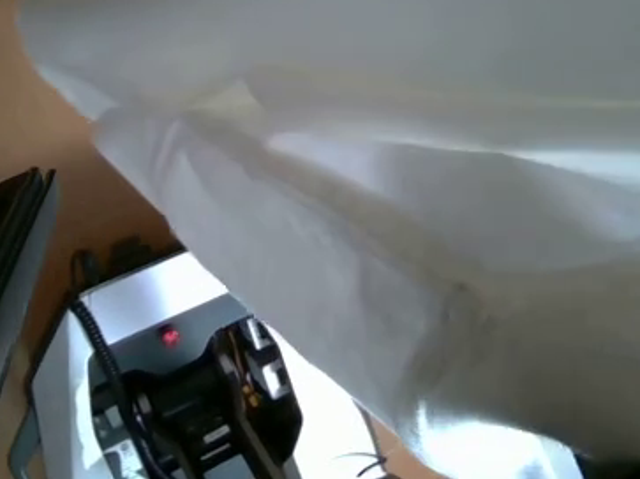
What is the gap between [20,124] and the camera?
38.52 inches

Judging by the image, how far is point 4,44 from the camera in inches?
37.11

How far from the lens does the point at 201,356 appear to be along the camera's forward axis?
37.86 inches

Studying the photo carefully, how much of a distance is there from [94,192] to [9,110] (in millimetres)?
215

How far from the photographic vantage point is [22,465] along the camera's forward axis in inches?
33.38

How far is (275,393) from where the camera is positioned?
3.486 ft

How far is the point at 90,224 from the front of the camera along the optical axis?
3.474 feet

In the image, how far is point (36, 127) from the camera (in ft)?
3.258

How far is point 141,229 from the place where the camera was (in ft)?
3.629

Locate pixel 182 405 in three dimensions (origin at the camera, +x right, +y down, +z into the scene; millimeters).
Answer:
(-225, 271, 936)

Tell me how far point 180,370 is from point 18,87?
0.586 m

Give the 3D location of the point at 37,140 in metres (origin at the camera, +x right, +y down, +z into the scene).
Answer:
(-0.521, -0.184, 0.997)

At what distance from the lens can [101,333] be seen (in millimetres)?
834

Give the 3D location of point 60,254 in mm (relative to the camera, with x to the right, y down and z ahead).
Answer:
(-489, 29, 1037)

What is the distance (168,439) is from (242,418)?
12.1 cm

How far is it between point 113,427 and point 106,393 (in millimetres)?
57

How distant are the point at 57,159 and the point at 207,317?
417mm
